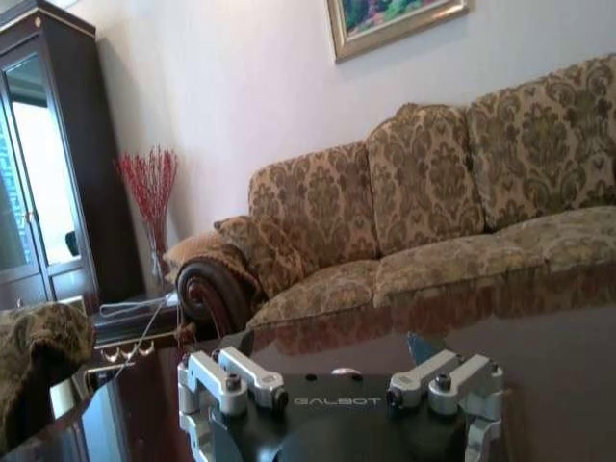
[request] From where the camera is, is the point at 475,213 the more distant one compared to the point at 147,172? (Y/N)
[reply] N
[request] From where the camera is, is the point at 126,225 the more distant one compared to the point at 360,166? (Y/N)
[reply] Y
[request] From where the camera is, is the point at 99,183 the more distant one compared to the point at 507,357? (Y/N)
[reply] Y
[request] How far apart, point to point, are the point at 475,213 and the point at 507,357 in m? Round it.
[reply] 1.3
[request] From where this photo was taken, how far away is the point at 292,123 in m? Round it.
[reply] 2.1
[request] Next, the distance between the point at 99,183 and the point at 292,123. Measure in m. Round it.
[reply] 1.5
